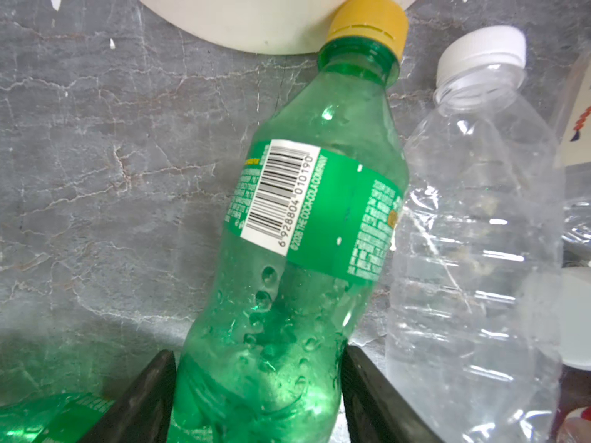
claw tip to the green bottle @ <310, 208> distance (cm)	6
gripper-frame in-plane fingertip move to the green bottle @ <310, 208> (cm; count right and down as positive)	[2, -6]
